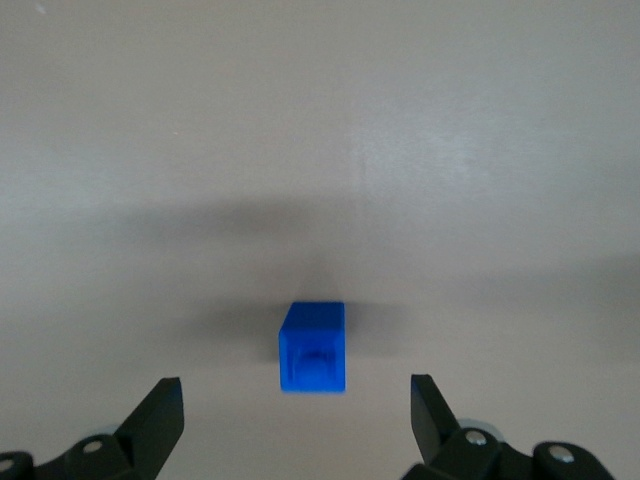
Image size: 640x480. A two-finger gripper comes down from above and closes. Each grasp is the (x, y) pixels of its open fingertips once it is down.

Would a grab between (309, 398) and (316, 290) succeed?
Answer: Yes

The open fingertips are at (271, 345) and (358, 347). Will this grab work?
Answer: Yes

